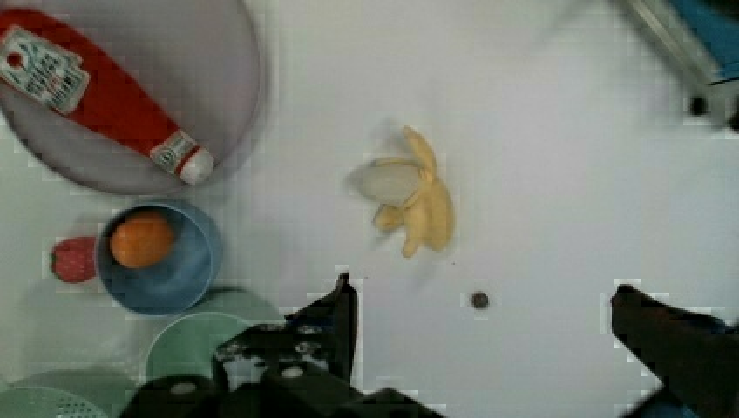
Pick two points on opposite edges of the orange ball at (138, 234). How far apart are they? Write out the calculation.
Physical span ≈ 4.6 cm
Opposite edges: (129, 216), (153, 264)
Apparent span = √((153 - 129)² + (264 - 216)²) = 54 px
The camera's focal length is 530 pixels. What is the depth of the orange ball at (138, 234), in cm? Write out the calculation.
Distance = focal length · physical span / apparent span = 530 · 4.6 / 54 = 45.1 cm
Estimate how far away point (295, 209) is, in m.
0.525
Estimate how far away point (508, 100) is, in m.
0.540
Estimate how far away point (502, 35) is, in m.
0.547
